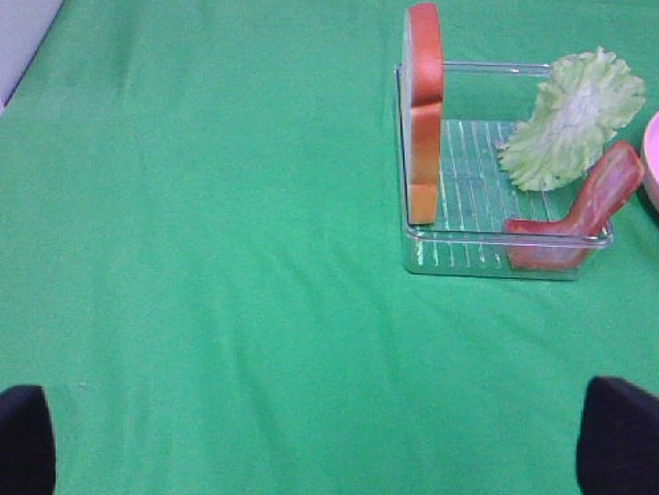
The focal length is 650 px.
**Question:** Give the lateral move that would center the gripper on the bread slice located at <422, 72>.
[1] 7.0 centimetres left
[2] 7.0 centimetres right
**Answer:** 2

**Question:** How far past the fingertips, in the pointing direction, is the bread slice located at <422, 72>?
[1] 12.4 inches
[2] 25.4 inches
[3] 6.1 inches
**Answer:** 1

